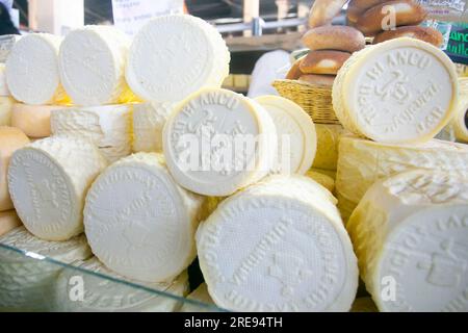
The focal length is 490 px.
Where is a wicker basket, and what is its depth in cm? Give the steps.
Location: (309, 99)
Opposite edges: (277, 80), (339, 122)
Size in pixels = sqrt((339 - 277)**2 + (122 - 80)**2) = 75 px
Physical size ~ 13.6 cm
Distance = focal length * physical size / size in pixels = 490 * 13.6 / 75 = 88.9 cm
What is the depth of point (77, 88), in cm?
76.0
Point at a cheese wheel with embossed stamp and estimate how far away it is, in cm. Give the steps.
Location: (141, 220)
Opposite edges: (119, 161), (166, 280)
Size in pixels = sqrt((166 - 119)**2 + (280 - 161)**2) = 128 px
Physical size ~ 16.1 cm
Distance = focal length * physical size / size in pixels = 490 * 16.1 / 128 = 61.6 cm
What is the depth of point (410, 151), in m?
0.629
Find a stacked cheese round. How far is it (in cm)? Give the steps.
Location: (278, 249)
Opposite edges: (197, 238), (355, 259)
Size in pixels = sqrt((355 - 197)**2 + (259 - 238)**2) = 159 px
Physical size ~ 17.9 cm
Distance = focal length * physical size / size in pixels = 490 * 17.9 / 159 = 55.2 cm
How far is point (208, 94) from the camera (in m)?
0.579
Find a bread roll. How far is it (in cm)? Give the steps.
Location: (412, 33)
Opposite edges: (375, 35), (442, 35)
Size in pixels = 442 - 375 = 67 px
Physical size ~ 12.0 cm
Distance = focal length * physical size / size in pixels = 490 * 12.0 / 67 = 87.8 cm
